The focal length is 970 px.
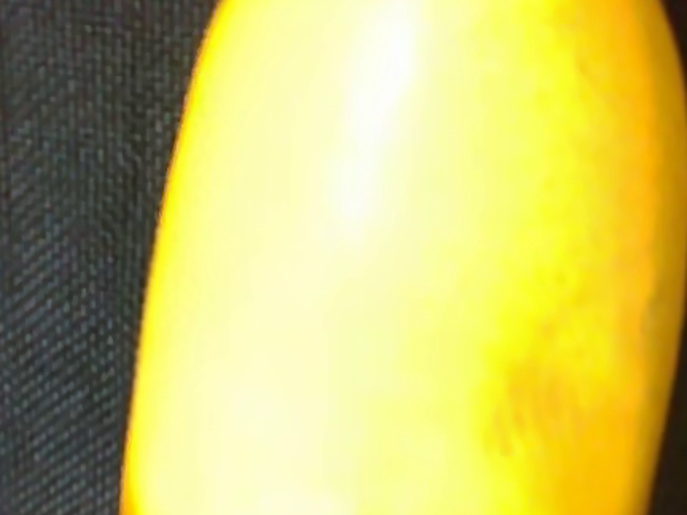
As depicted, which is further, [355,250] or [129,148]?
[129,148]

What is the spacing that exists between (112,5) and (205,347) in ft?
0.213

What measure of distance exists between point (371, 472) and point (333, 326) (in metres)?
0.013

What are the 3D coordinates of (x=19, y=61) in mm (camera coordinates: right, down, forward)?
(-45, -27, 137)

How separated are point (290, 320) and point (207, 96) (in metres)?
0.024

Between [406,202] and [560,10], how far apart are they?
0.019 m

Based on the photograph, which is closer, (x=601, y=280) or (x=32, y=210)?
(x=601, y=280)

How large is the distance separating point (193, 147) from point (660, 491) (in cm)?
9.2

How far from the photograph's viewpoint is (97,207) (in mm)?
142

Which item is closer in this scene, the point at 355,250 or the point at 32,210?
the point at 355,250

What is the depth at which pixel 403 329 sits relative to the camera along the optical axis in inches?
3.21

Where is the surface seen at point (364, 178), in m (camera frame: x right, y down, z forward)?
(0.002, -0.006, 0.080)

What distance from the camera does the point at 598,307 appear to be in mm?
83

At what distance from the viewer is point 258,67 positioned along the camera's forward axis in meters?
0.086

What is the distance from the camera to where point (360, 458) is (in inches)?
3.29

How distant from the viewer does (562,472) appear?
86mm

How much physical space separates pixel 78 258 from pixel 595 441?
0.086 m

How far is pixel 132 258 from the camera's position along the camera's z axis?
0.470 feet

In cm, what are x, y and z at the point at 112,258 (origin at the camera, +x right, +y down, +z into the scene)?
(-3.4, 0.0, 14.4)

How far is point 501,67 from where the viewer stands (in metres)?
0.078

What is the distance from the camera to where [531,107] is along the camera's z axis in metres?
0.079
